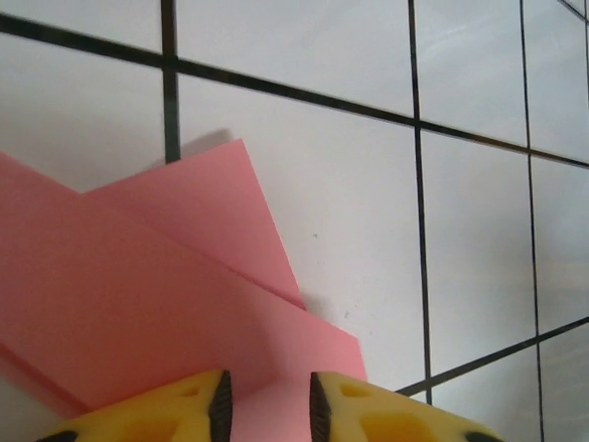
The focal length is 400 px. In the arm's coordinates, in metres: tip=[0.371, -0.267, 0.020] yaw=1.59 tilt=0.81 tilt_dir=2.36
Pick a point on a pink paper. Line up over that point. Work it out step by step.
Pink paper: at (202, 200)
Going straight down, the gripper lands at: (255, 383)
Offset right in the image ~ -0.013 m
Offset up in the image ~ 0.044 m
Image right, in the arm's axes = (cos(yaw), sin(yaw)) = (cos(1.59), sin(1.59)) = (-0.019, 1.000)
Image up, in the arm's axes = (-sin(yaw), cos(yaw)) = (-1.000, -0.019)
Move = offset right * image right + offset up * image up = -0.013 * (-0.019, 1.000) + 0.044 * (-1.000, -0.019) = (-0.044, -0.014) m
Goal = tip + move = (0.371, -0.267) + (-0.044, -0.014) = (0.327, -0.281) m
Length of the move = sqrt((-0.044)**2 + (-0.014)**2) = 0.046 m
Lined up already (within 0.02 m)? 0.046 >= 0.02, so no
